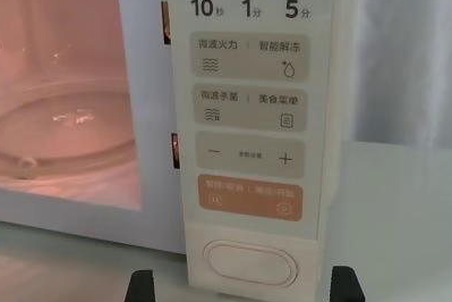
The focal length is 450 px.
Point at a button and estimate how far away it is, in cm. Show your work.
Pixel: (256, 263)
Endpoints: (204, 255), (296, 270)
Size in pixels = sqrt((296 - 204)**2 + (270 - 255)**2) = 93 px
True size ~ 5.6 cm
Depth = focal length * true size / size in pixels = 450 * 5.6 / 93 = 27.1 cm
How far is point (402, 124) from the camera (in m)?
0.567
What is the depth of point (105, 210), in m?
0.313
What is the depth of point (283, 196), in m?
0.240
